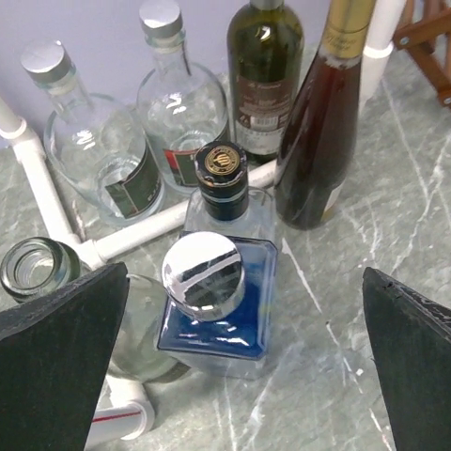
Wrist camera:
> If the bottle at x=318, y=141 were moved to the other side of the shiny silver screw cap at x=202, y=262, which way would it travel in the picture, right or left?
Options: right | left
left
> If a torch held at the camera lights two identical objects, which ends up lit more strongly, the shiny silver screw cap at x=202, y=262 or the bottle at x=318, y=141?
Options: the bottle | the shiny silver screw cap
the shiny silver screw cap
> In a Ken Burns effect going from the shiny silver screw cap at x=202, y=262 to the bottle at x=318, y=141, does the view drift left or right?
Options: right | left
right
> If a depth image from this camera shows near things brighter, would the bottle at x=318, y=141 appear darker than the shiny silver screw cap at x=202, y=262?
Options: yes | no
yes
